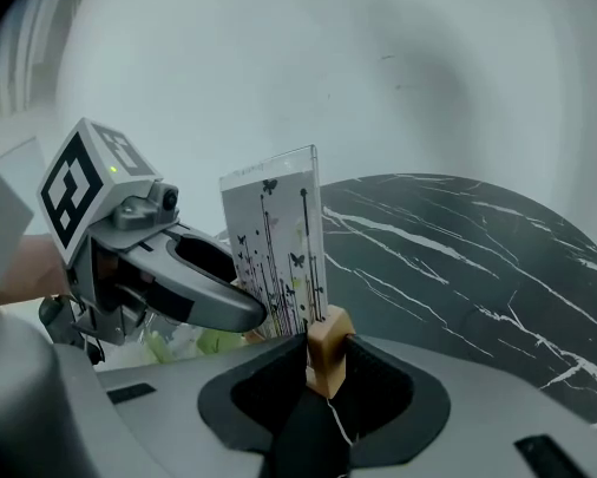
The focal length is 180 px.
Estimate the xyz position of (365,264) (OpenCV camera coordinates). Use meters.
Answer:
(0.075, 0.029, 0.190)

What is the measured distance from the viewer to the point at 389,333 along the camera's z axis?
0.116 m

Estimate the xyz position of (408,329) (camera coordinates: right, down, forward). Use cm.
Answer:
(8.4, 7.1, 11.1)

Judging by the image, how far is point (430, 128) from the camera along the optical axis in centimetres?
31.5

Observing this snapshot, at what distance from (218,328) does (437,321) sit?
15.9 centimetres

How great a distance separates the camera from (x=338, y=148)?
438mm

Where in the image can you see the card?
(271,253)

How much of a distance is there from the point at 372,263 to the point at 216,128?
61.4 centimetres

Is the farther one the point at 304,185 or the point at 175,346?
the point at 175,346

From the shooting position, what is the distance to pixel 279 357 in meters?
0.076

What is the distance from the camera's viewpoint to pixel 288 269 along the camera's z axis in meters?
0.107

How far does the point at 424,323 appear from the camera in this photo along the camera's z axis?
0.108 metres

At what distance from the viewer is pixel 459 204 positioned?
0.206 metres

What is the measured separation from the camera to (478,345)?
2.89 inches

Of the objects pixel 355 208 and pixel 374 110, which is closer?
pixel 355 208

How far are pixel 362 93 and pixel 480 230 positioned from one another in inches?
15.47

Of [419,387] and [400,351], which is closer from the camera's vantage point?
[419,387]

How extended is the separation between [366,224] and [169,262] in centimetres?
24.3
